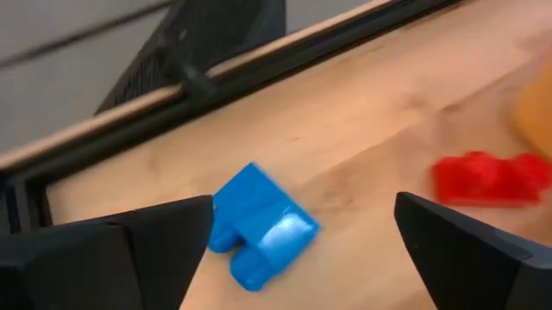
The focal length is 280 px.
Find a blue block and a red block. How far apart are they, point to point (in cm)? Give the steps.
Blue block: at (258, 226), depth ≈ 16.9 cm
Red block: at (487, 179), depth ≈ 17.8 cm
Offset across the image ≈ 15.0 cm
Depth offset = 17.8 - 16.9 = 0.9 cm
Straight-line distance = √(offset across the image² + depth offset²) = √(15.0² + 0.9²) = 15.0 cm
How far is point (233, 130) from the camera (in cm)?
23.2
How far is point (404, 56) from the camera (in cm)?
25.9
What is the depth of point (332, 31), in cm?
25.4
